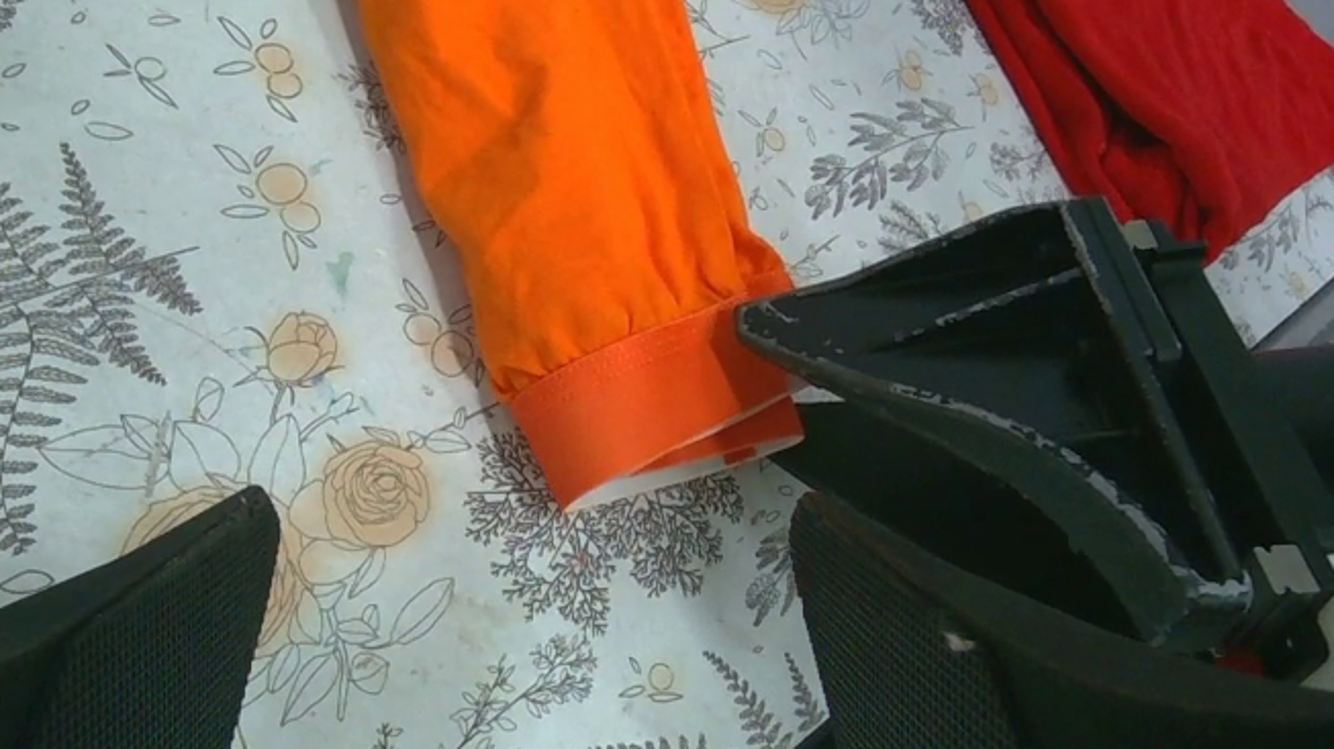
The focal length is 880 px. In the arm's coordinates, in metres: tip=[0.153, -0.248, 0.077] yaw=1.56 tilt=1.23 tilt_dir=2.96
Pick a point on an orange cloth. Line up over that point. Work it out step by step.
Orange cloth: pixel (530, 39)
Spot straight below the gripper: (409, 564)
Gap right in the picture ≈ 0.017 m
Gap up in the picture ≈ 0.137 m
Picture right, in the arm's axes = (cos(yaw), sin(yaw)) = (cos(1.56), sin(1.56)) = (0.011, 1.000)
Picture up, in the arm's axes = (-sin(yaw), cos(yaw)) = (-1.000, 0.011)
Move = gap right × picture right + gap up × picture up = 0.017 × (0.011, 1.000) + 0.137 × (-1.000, 0.011) = (-0.137, 0.019) m
Goal = tip + move = (0.153, -0.248) + (-0.137, 0.019) = (0.016, -0.229) m
Distance to move = √((-0.137)² + 0.019²) = 0.138 m
Lined up to begin with (within 0.02 m)? 0.138 ≥ 0.02, so no
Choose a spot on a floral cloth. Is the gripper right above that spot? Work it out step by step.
Floral cloth: pixel (146, 321)
Spot straight below the gripper: (409, 564)
Gap right in the picture ≈ -0.066 m
Gap up in the picture ≈ 0.051 m
Picture right, in the arm's axes = (cos(yaw), sin(yaw)) = (cos(1.56), sin(1.56)) = (0.011, 1.000)
Picture up, in the arm's axes = (-sin(yaw), cos(yaw)) = (-1.000, 0.011)
Move = gap right × picture right + gap up × picture up = -0.066 × (0.011, 1.000) + 0.051 × (-1.000, 0.011) = (-0.052, -0.065) m
Goal = tip + move = (0.153, -0.248) + (-0.052, -0.065) = (0.101, -0.313) m
Distance to move = √((-0.052)² + (-0.065)²) = 0.083 m
Lined up (within 0.02 m)? 0.083 ≥ 0.02, so no
